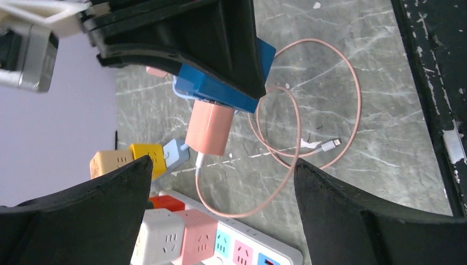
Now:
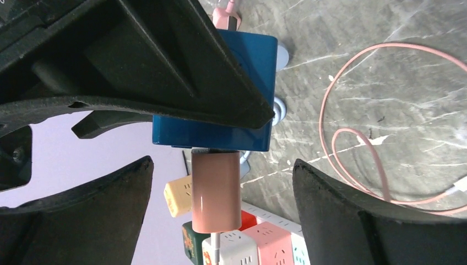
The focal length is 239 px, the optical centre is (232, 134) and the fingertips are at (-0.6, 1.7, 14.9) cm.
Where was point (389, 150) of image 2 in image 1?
[320, 154]
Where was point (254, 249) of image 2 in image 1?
[181, 228]
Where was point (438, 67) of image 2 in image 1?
[367, 93]
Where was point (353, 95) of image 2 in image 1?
[302, 103]
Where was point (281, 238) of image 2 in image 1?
[208, 223]
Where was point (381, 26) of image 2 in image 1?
[335, 53]
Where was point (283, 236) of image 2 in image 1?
[210, 222]
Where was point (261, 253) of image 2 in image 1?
[187, 233]
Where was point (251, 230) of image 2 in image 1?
[180, 213]
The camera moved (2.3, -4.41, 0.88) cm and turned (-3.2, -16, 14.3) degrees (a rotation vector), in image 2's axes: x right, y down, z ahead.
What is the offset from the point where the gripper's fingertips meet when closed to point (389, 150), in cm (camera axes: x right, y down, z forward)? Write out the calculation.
In image 1: (320, 154)
Lens distortion: small
With the camera's turn undone = (320, 154) rotated by (3.2, 16, -14.3) degrees = (407, 108)
Parallax in y = 108 - 150 = -42 px
Pixels from centre = 108 - 134 = -26 px
Depth = (focal length · move down - pixels from centre · move ahead) / parallax = (239 · (-4.41) - (-26) · 0.88) / (-42) = (-1053.99 - (-22.88)) / (-42) = -1031.11 / (-42) = 24.6 cm
Right of the camera ≈ 16.4 cm
Down from the camera ≈ 1.7 cm
From the fingertips = (right, down, depth) - fingertips = (16.4, 1.7, 24.6) - (-0.6, 1.7, 14.9) = (17.0, 0.0, 9.7) cm
Between the fingers? no
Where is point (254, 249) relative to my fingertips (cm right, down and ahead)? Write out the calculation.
In image 1: (181, 228)
Lens distortion: small
With the camera's turn undone = (181, 228) rotated by (3.2, 16, -14.3) degrees = (271, 214)
Parallax in y = 214 - 249 = -35 px
Pixels from centre = 214 - 134 = 80 px
Depth = (focal length · move down - pixels from centre · move ahead) / parallax = (239 · (-4.41) - 80 · 0.88) / (-35) = (-1053.99 - 70.4) / (-35) = -1124.39 / (-35) = 32.1 cm
Right of the camera ≈ 3.0 cm
Down from the camera ≈ 15.6 cm
From the fingertips = (right, down, depth) - fingertips = (3.0, 15.6, 32.1) - (-0.6, 1.7, 14.9) = (3.6, 13.9, 17.2) cm
Between the fingers? no
